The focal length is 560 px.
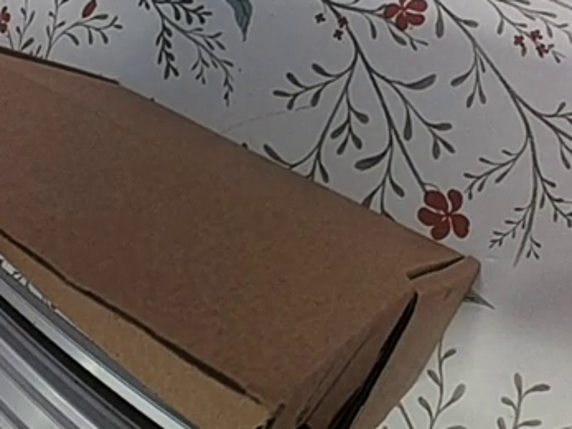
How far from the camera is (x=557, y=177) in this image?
16.9cm

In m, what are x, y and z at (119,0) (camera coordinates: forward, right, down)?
(0.252, -0.081, -0.103)

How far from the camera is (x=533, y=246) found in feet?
0.569

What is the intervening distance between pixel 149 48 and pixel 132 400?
169 mm

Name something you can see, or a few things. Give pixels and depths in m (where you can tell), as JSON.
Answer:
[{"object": "rail", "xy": [25, 311], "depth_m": 0.295}, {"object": "box", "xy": [124, 212]}]

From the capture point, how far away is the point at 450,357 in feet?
0.612

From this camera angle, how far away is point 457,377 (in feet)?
0.607

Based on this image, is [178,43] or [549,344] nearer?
[549,344]

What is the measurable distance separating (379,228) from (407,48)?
6.9 cm

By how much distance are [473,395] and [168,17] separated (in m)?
0.200

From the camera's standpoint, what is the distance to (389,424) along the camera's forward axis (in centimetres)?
19.6

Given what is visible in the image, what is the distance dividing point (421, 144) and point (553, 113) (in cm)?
4.7

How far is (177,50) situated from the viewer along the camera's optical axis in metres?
0.236

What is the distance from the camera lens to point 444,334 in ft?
0.613

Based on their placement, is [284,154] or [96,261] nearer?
[96,261]

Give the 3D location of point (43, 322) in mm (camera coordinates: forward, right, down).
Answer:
(288, -133, 62)

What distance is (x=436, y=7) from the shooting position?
0.607 ft

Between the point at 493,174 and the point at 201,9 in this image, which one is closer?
the point at 493,174
